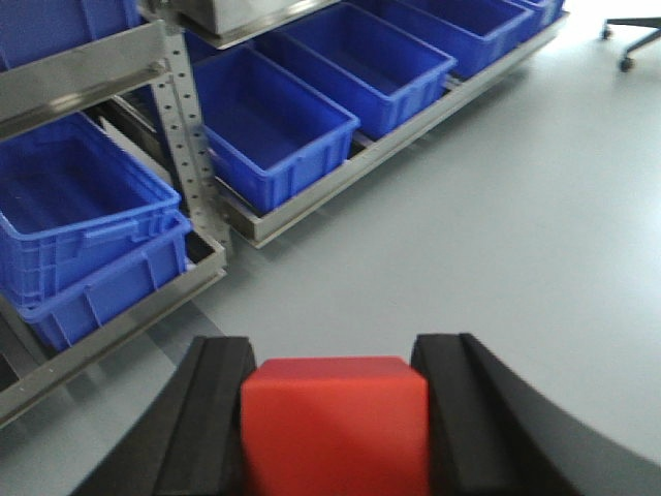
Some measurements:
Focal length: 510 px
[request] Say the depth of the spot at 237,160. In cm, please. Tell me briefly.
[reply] The estimated depth of the spot at 237,160 from the camera is 126.1 cm.
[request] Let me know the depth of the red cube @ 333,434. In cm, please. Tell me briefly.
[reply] Along the camera's viewing axis, the red cube @ 333,434 is 9.3 cm out.
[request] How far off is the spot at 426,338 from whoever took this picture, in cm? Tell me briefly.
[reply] From where the picture was taken, the spot at 426,338 is about 11.0 cm away.
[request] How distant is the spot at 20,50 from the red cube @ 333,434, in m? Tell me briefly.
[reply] The 3D distance between the red cube @ 333,434 and the spot at 20,50 comes to 0.843 m.
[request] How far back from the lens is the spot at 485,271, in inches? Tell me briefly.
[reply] In this image, the depth of the spot at 485,271 is roughly 56.4 in.
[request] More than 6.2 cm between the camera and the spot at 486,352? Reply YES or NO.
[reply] YES
